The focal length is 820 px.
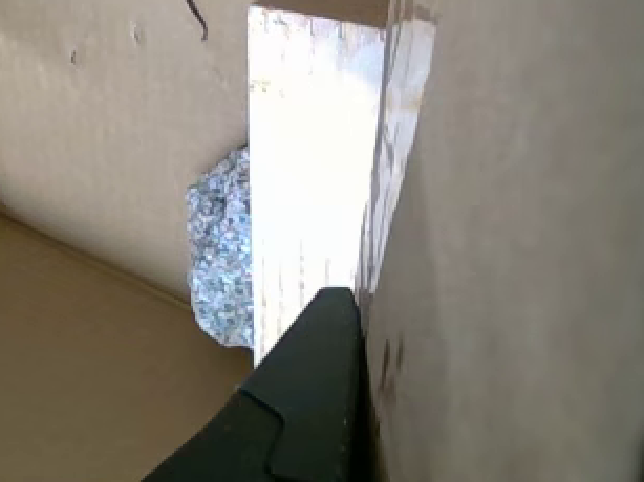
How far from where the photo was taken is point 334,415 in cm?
7.0

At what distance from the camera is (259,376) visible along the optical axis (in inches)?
3.04

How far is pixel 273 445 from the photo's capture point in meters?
0.064

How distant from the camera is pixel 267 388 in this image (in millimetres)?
75
